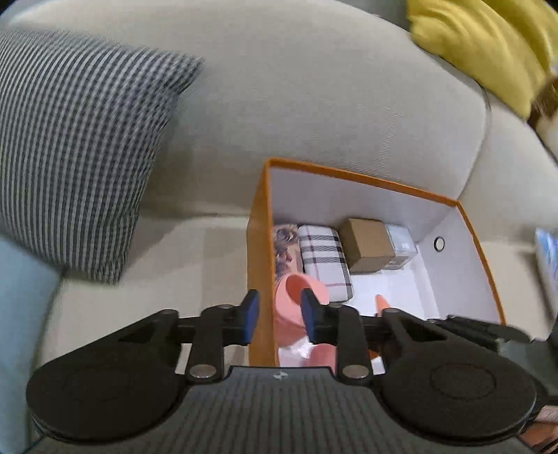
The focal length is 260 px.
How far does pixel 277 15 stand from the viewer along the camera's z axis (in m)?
0.199

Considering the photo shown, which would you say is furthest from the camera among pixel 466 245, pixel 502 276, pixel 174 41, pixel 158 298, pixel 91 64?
pixel 502 276

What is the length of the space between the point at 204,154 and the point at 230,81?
0.087 metres

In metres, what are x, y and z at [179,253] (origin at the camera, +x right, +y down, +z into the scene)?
(-0.120, 0.024, 0.287)

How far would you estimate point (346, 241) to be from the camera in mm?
325

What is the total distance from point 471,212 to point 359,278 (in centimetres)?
32.6

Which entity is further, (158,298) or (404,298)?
(404,298)

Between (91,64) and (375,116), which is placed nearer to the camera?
(91,64)

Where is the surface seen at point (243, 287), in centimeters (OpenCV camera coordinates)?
(-4.2, 6.2, 28.6)

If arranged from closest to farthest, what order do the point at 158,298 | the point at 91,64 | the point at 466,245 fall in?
the point at 91,64 < the point at 158,298 < the point at 466,245

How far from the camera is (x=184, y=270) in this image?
277 mm

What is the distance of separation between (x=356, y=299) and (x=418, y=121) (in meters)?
0.252

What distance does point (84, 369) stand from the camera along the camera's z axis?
47 millimetres

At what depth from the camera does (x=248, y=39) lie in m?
0.209

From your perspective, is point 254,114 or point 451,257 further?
point 451,257

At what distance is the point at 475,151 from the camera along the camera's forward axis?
341mm

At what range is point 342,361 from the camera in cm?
6.4

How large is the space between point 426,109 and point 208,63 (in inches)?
11.02

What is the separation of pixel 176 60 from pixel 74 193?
0.459 feet

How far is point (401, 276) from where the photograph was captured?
35.3 centimetres

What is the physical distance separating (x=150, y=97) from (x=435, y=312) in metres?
0.440

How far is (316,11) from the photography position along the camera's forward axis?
0.674 ft

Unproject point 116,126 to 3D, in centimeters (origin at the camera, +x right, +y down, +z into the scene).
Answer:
(-12.8, -8.1, 16.0)
